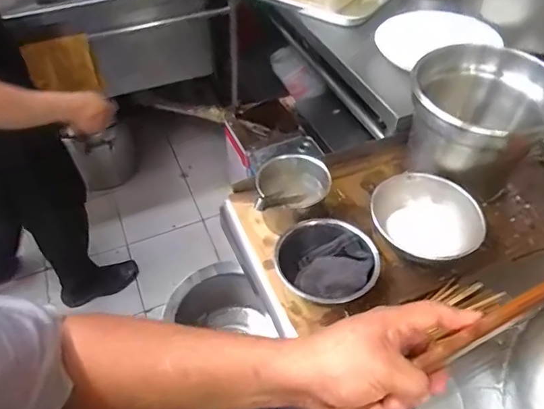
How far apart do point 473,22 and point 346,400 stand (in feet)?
3.447

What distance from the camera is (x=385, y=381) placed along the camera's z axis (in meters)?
0.335

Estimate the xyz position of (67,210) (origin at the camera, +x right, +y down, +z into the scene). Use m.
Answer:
(-0.727, 0.020, 1.608)

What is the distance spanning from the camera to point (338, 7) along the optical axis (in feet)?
3.824

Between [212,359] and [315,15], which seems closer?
[212,359]

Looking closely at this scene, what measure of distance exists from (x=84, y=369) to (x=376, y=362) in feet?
0.738

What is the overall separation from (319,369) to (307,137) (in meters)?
1.328

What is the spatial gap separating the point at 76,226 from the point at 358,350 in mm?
1509

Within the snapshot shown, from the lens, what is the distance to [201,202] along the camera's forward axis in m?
1.784

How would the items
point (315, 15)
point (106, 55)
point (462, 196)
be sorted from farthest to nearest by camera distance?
point (106, 55)
point (315, 15)
point (462, 196)

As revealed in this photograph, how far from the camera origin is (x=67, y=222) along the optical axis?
162.4 cm

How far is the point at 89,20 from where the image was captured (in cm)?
127.8

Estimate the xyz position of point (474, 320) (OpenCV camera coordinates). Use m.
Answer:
(0.162, 0.093, 0.383)

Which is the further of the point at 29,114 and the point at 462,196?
the point at 29,114

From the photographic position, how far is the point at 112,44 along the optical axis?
1.385 meters

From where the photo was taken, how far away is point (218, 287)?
1.077 m

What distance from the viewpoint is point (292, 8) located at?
45.77 inches

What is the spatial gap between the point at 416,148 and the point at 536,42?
44.3 centimetres

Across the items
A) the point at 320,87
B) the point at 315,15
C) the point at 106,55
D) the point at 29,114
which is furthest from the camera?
the point at 320,87

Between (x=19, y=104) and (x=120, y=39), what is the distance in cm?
60.8

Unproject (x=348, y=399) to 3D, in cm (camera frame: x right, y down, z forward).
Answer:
(5.4, 13.9, 33.9)

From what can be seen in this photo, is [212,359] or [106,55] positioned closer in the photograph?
[212,359]

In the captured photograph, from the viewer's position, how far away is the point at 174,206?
1.813m
